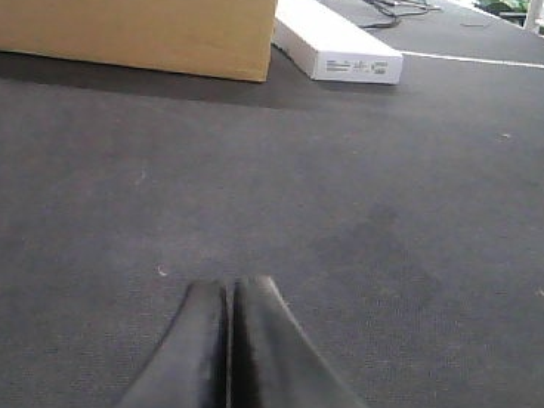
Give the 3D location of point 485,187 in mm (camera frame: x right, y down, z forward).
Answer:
(211, -18, 737)

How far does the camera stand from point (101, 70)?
0.949 m

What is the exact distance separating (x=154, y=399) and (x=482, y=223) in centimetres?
60.1

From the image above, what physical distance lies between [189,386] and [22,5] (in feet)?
3.070

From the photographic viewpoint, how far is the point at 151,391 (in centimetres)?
8.4

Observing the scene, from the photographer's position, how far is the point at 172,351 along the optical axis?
93 mm

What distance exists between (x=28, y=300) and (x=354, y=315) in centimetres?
20.4

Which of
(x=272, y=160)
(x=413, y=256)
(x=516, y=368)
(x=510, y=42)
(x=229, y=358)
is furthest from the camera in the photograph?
(x=510, y=42)

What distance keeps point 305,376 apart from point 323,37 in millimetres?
1065

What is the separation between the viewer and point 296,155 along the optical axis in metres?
0.746

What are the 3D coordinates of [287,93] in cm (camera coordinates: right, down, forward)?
(2.2, -14.7, 96.5)

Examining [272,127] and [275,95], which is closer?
[272,127]

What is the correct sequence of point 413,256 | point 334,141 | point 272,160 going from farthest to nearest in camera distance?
point 334,141, point 272,160, point 413,256

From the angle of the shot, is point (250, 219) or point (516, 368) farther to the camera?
point (250, 219)

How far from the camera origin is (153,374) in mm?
88

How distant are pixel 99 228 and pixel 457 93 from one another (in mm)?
713

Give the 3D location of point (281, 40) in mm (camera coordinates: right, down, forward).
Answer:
(17, -271, 1194)

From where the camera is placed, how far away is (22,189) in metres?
0.579

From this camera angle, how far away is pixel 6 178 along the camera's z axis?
1.954 feet

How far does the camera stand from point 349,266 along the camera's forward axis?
54.1 centimetres

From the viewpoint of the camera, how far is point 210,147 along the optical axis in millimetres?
735

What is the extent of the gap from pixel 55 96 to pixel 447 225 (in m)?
0.456
